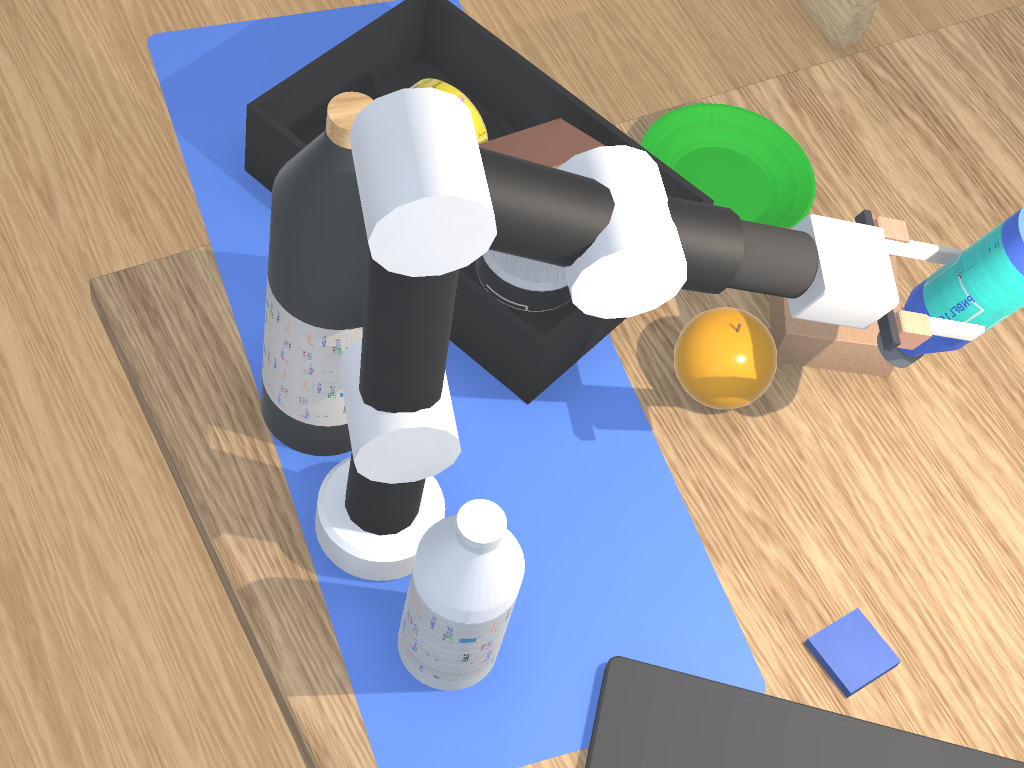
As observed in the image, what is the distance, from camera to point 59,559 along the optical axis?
6.279ft

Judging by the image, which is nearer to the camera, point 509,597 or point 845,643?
point 509,597

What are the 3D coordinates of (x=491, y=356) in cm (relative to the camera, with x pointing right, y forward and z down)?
(-1.5, 126.8, -2.0)

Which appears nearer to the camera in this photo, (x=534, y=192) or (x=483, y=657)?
(x=534, y=192)

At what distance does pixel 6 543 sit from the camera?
1.915m

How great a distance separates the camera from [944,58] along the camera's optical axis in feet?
5.082

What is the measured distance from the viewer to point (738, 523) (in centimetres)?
124.4

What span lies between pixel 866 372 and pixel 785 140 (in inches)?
8.81

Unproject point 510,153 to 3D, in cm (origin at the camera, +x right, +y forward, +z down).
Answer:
(-0.1, 129.7, -17.3)

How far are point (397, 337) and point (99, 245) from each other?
128.5 cm

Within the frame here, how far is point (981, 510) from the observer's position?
128.2 cm

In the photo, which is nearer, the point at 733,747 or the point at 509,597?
the point at 509,597

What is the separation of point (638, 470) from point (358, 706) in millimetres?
276

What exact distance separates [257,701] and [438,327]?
993 millimetres

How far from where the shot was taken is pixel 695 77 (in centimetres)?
248.0

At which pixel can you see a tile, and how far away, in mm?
(852, 652), 1190 mm

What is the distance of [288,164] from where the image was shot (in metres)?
1.048

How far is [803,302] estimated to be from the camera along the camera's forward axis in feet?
3.348
